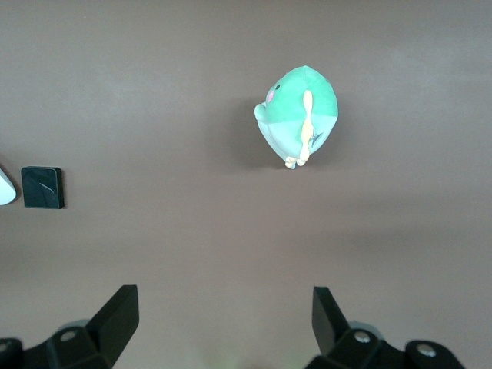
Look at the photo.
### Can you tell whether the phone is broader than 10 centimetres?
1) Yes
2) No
2

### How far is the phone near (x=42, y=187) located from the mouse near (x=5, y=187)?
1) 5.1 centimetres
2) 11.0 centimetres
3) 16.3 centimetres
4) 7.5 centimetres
4

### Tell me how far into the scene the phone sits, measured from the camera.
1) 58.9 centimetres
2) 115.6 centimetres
1

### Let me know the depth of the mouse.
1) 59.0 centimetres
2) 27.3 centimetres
1

